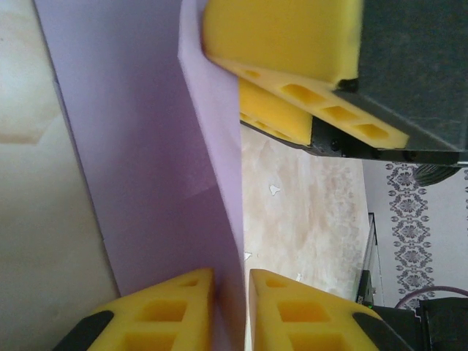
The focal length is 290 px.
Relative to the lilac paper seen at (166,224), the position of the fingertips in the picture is lower.
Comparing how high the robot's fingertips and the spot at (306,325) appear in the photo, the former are higher.
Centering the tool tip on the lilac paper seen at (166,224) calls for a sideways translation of 0.02 metres left.
